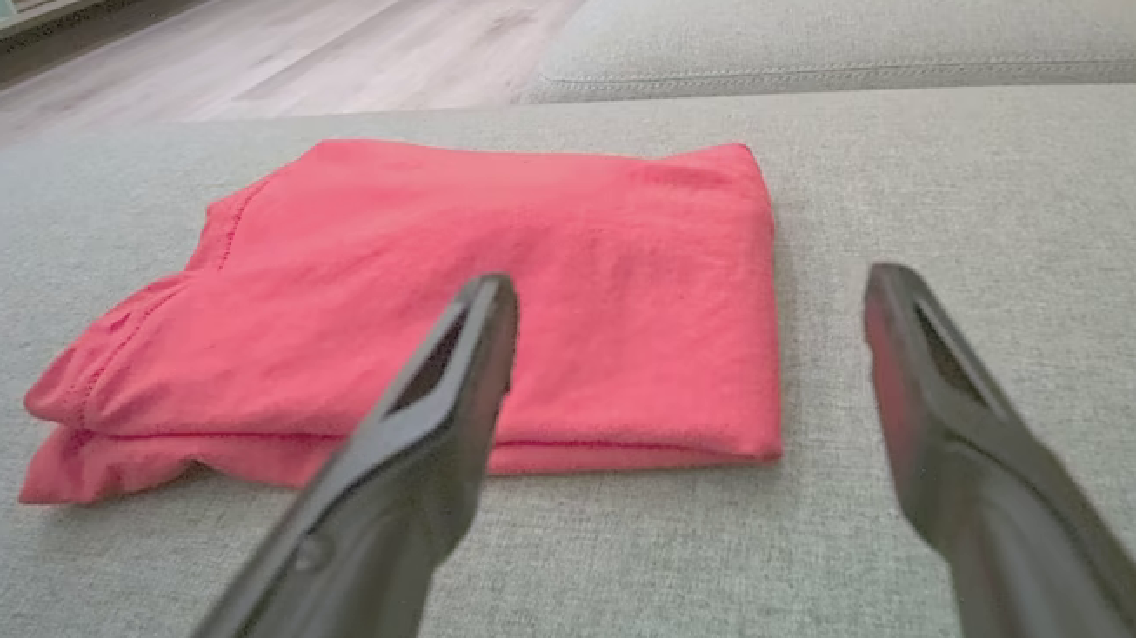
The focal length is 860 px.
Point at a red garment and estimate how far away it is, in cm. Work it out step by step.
Pixel: (232, 371)
Endpoints: (89, 328), (772, 287)
Apparent size = sqrt((772 - 89)^2 + (328 - 287)^2) = 684 px
Real size ≈ 20.7 cm
Depth = focal length * real size / apparent size = 860 * 20.7 / 684 = 26.0 cm
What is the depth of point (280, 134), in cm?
50.8
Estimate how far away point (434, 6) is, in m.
2.39
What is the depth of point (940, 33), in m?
0.64
